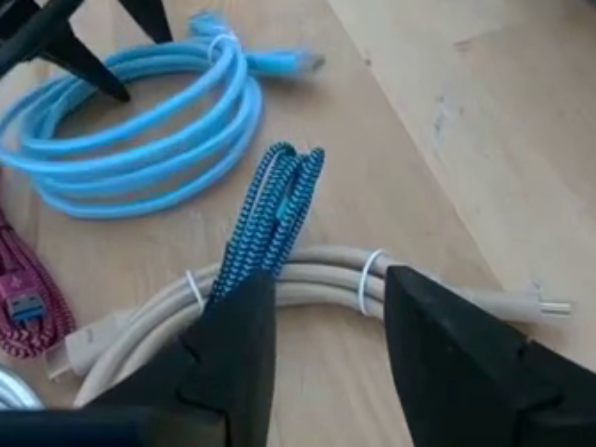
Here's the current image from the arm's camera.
Input: After flipping this image so top swaps with bottom, is the light blue coil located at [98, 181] on the right or left?
Output: left
Input: Suppose the light blue coil gets bumped rightward in the photo. Does that move it toward the centre?
Output: yes
